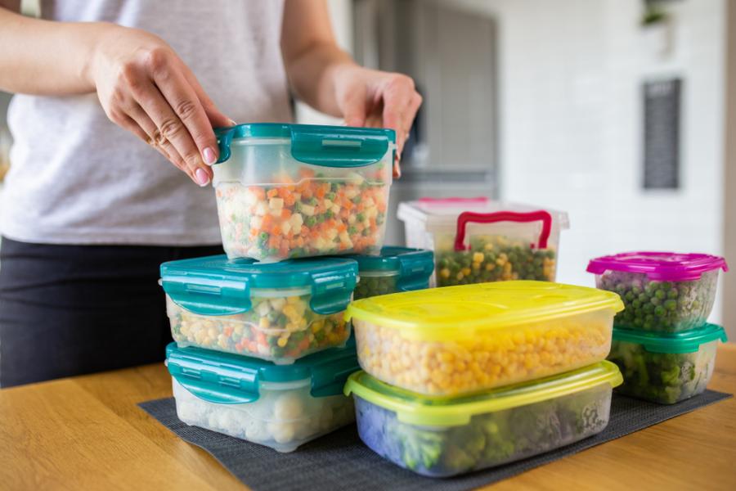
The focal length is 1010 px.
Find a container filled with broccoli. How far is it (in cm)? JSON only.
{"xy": [482, 421], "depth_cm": 76.2}
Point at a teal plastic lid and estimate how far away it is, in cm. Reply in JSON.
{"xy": [251, 276], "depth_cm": 80.8}
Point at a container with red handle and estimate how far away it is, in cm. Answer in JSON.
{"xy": [485, 238], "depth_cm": 103.9}
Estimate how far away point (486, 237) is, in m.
1.039
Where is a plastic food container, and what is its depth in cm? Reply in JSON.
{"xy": [482, 335], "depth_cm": 75.4}
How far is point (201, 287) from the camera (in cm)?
84.8
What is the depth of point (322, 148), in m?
0.875
